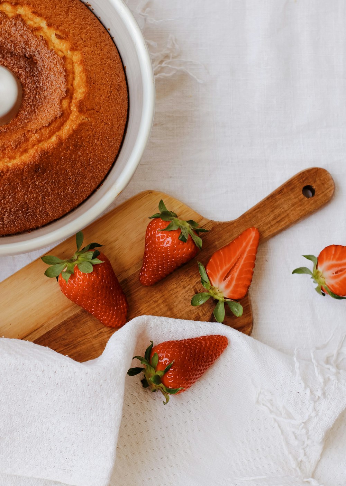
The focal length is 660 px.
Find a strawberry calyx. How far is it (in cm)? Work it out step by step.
Location: (153, 374)
Edge pixels: (141, 356), (169, 399)
Span in the image = sqrt((169 - 141)^2 + (399 - 356)^2) = 51 px
Real span ≈ 2.9 cm
Distance = focal length * real span / span in the image = 660 * 2.9 / 51 = 37.5 cm
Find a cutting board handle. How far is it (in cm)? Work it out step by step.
Location: (290, 202)
Edge pixels: (244, 228), (331, 177)
Span in the image = sqrt((331 - 244)^2 + (228 - 177)^2) = 101 px
Real span ≈ 6.2 cm
Distance = focal length * real span / span in the image = 660 * 6.2 / 101 = 40.5 cm
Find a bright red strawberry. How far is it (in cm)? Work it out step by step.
Location: (178, 363)
Edge pixels: (130, 375), (227, 341)
Span in the image = sqrt((227 - 130)^2 + (375 - 341)^2) = 103 px
Real span ≈ 5.8 cm
Distance = focal length * real span / span in the image = 660 * 5.8 / 103 = 37.2 cm
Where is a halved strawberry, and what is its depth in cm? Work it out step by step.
Location: (230, 274)
Edge pixels: (214, 315), (253, 227)
Span in the image = sqrt((253 - 214)^2 + (315 - 227)^2) = 96 px
Real span ≈ 5.7 cm
Distance = focal length * real span / span in the image = 660 * 5.7 / 96 = 39.2 cm
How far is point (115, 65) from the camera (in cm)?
34.7
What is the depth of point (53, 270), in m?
0.373
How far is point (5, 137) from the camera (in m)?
0.323
